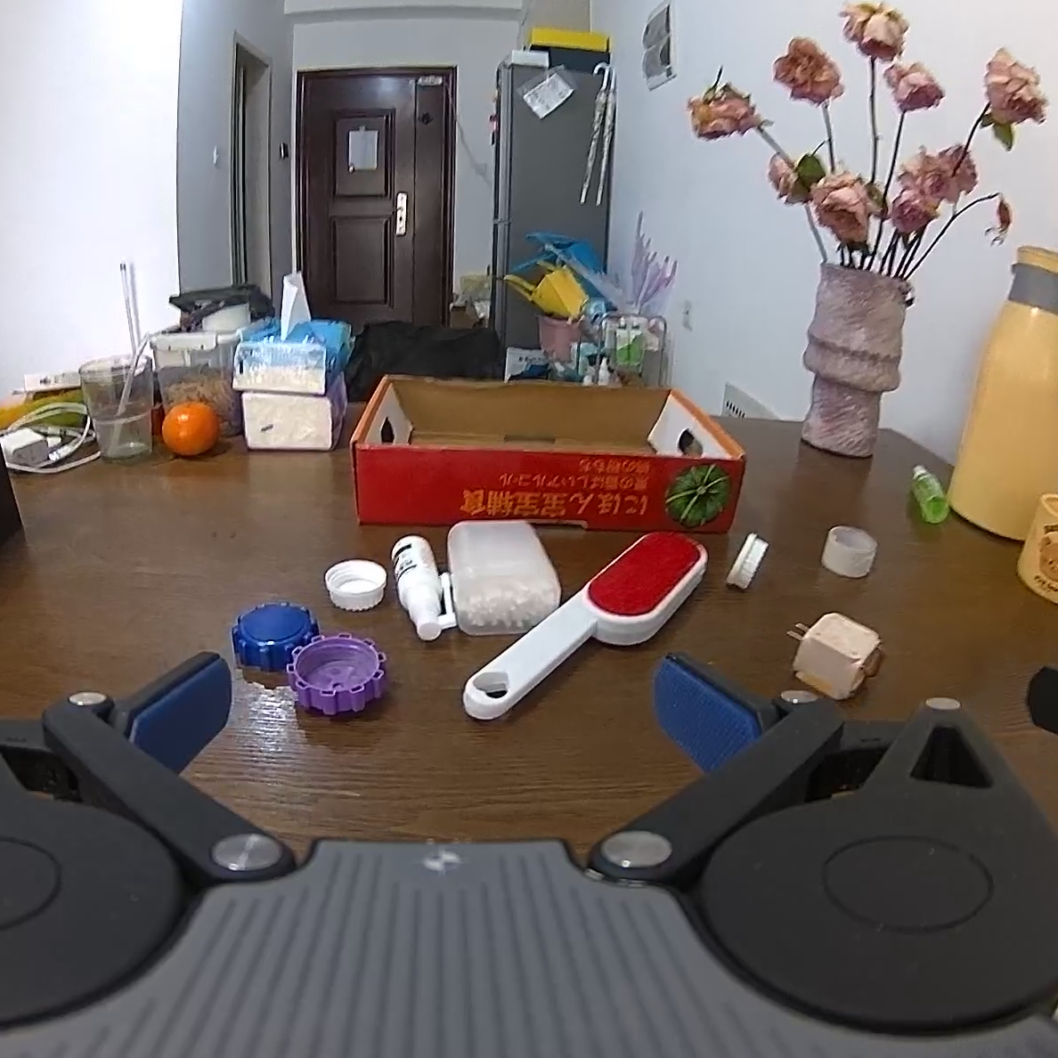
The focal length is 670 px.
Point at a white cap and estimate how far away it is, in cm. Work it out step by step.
Pixel: (356, 585)
Edges: (326, 585), (386, 585)
Size in the image = 386 − 326 = 60 px
Real size ≈ 4.2 cm
Depth = focal length × real size / size in the image = 670 × 4.2 / 60 = 46.9 cm
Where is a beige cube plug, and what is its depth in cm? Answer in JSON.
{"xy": [841, 654], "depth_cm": 33.9}
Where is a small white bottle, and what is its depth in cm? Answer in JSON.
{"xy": [415, 569], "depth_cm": 43.7}
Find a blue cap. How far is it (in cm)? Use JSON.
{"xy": [267, 633], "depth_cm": 38.4}
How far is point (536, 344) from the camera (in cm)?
324.1
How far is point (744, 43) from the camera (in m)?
1.375
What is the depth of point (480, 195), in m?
4.571
